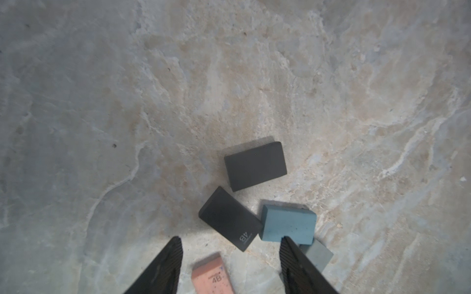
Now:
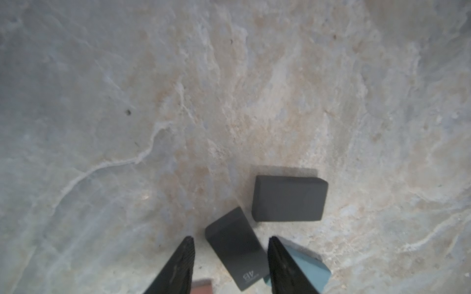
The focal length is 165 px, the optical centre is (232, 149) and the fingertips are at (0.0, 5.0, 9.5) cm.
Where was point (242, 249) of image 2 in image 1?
[230, 217]
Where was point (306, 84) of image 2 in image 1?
[236, 75]
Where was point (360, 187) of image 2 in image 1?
[316, 136]
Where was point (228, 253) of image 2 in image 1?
[221, 224]
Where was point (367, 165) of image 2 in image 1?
[315, 117]
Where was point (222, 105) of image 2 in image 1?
[179, 116]
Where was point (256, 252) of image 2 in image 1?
[243, 216]
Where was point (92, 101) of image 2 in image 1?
[88, 147]
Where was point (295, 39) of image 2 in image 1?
[215, 48]
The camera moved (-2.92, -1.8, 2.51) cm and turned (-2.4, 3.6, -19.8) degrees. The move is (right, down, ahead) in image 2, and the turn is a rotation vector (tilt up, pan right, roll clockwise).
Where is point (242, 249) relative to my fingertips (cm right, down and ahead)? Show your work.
Match in image 1: (230, 217)
Lens distortion: small
Without the rotation = (230, 217) rotated by (2.4, -3.6, 19.8) degrees = (198, 203)
Disparity in y = 203 − 249 = -46 px
Pixels from centre = 203 − 149 = 54 px
Depth = (focal length × move down − pixels from centre × move ahead) ÷ disparity = (165 × (-1.8) − 54 × 2.51) ÷ (-46) = (-297 − 135.54) ÷ (-46) = -432.54 ÷ (-46) = 9.4 cm
Right of the camera ≈ 0.6 cm
Down from the camera ≈ 5.3 cm
From the fingertips = (right, down, depth) − fingertips = (0.6, 5.3, 9.4) − (0.0, 5.0, 9.5) = (0.6, 0.3, -0.1) cm
Would closing now pinch that exact spot? yes
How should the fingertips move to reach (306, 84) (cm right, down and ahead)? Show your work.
Match in image 1: (236, 75)
Lens distortion: small
Without the rotation = (236, 75) rotated by (2.4, -3.6, 19.8) degrees = (252, 71)
Disparity in x = 252 − 306 = -54 px
Pixels from centre = 252 − 232 = 20 px
Depth = (focal length × move right − pixels from centre × move ahead) ÷ disparity = (165 × (-2.92) − 20 × 2.51) ÷ (-54) = (-481.8 − 50.2) ÷ (-54) = -532 ÷ (-54) = 9.9 cm
Right of the camera ≈ 4.4 cm
Down from the camera ≈ -3.6 cm
From the fingertips = (right, down, depth) − fingertips = (4.4, -3.6, 9.9) − (0.0, 5.0, 9.5) = (4.4, -8.6, 0.4) cm
Would closing now pinch that exact spot? no
